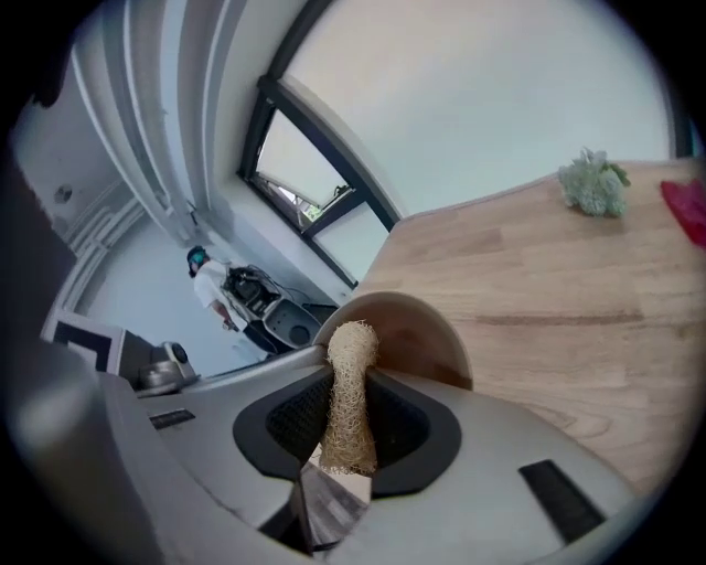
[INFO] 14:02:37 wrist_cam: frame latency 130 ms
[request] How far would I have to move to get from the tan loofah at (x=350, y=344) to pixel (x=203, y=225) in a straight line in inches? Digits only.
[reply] 88.6
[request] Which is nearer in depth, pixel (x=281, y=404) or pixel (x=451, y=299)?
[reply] pixel (x=281, y=404)
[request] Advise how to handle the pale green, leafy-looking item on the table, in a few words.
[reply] Grasp gently, avoid crushing it
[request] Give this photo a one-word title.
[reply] Gripping
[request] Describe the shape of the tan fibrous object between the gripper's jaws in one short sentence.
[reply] It is elongated, with a rounded top and a narrower middle.
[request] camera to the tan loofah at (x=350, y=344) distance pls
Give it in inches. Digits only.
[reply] 4.1
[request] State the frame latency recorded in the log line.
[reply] 130 ms
